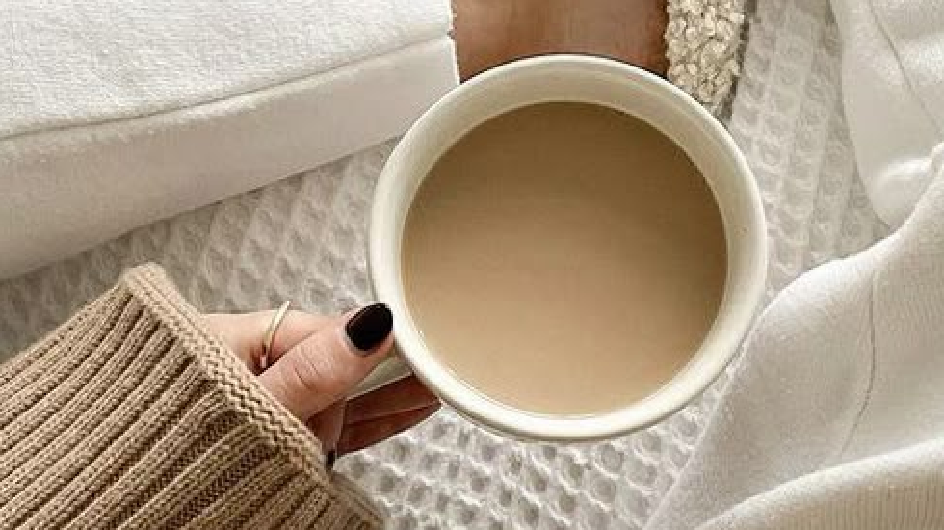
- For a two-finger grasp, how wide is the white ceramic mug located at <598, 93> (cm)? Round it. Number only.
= 11
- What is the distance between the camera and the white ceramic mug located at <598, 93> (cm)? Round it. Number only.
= 68
